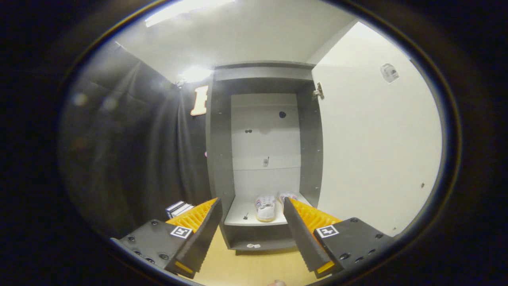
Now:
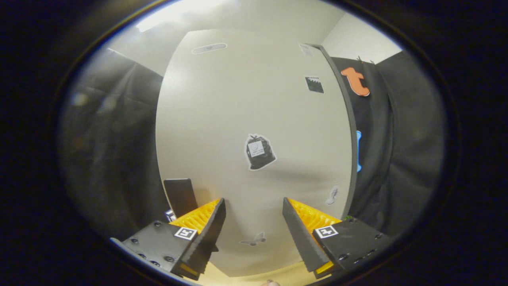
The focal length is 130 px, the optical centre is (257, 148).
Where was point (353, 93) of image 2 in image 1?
hidden
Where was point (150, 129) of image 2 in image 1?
[150, 129]
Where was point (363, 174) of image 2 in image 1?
hidden
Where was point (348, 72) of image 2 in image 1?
hidden
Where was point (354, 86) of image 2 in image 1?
hidden
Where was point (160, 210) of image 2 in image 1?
[158, 207]
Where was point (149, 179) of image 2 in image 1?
[149, 177]
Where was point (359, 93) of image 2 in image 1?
hidden
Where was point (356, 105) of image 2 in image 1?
hidden
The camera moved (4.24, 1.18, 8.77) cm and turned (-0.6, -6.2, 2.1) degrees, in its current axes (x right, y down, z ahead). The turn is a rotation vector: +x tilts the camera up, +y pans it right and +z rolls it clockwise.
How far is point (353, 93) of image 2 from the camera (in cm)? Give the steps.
In image 1: hidden, so can't triangulate
Depth ≈ 60.3 cm
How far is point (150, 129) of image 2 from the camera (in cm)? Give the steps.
In image 1: (150, 129)
Lens distortion: too large to triangulate
Depth ≈ 55.8 cm
